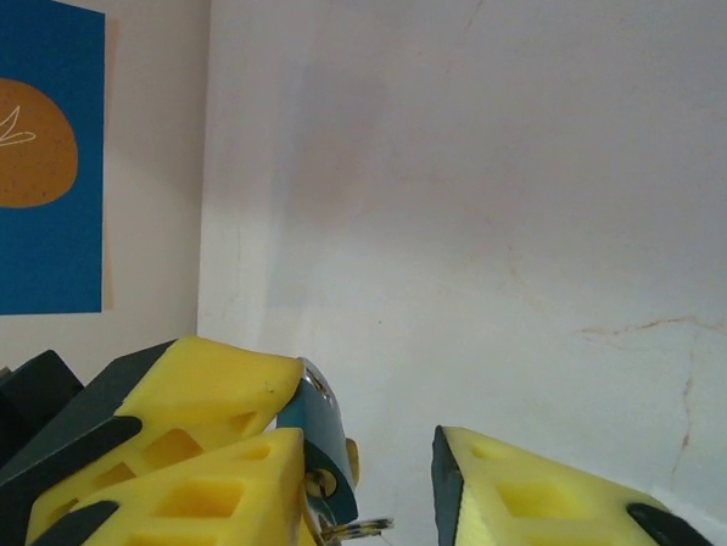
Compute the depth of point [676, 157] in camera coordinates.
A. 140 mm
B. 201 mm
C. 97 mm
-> A
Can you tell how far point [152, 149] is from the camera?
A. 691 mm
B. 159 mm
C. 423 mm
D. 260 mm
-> A
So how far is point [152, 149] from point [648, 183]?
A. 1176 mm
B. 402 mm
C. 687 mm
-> C
